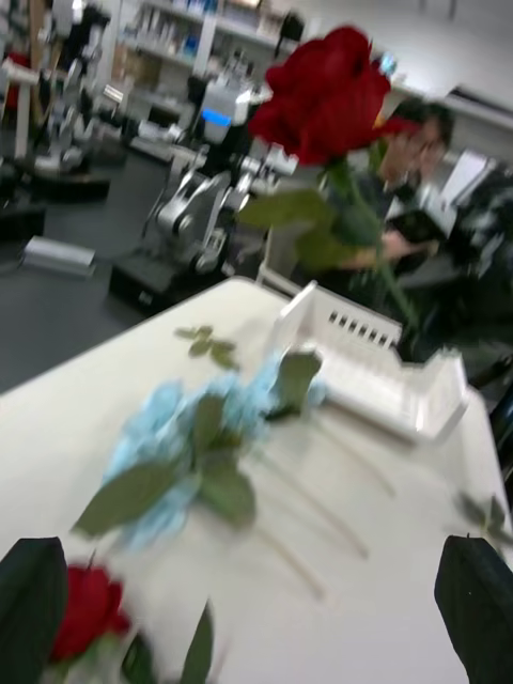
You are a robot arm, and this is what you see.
> Which one is less deep in the scene, the spot at (x=229, y=137) or the spot at (x=149, y=435)?
The spot at (x=149, y=435).
> Does the camera see the spot at (x=18, y=605) from a shorter distance than the spot at (x=64, y=285)? (yes/no)
Yes.
> depth check: the spot at (x=126, y=155) vs the spot at (x=448, y=63), which is farther
The spot at (x=126, y=155).
> Depth to the spot at (x=442, y=92), please. I need it in feet. No need to be exact. Don't use digits.
Fifteen feet.
> How far from the spot at (x=149, y=435) is the spot at (x=442, y=92) (feet)? No need to be exact. Don't use digits.
Eighteen feet.
> Distance from the spot at (x=64, y=285) to the spot at (x=229, y=137) (feet)? No need to be exact. Don't use digits.
Four feet.
